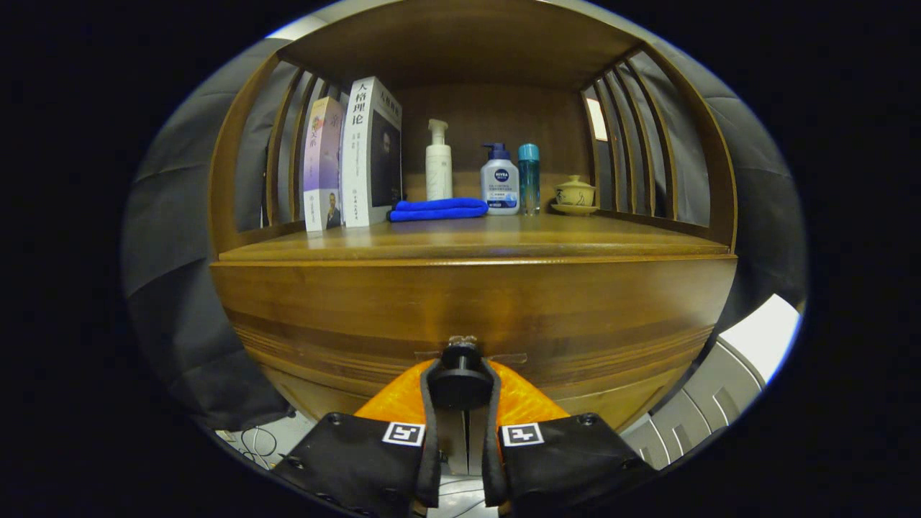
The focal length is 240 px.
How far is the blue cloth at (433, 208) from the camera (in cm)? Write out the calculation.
Actual size: about 13.0 cm
Opposite edges: (390, 211), (487, 206)
Size in pixels = sqrt((487 - 390)^2 + (211 - 206)^2) = 97 px
Depth = focal length * actual size / size in pixels = 240 * 13.0 / 97 = 32.2 cm
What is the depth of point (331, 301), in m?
0.14
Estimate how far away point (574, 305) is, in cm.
12.9
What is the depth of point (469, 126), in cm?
39.9
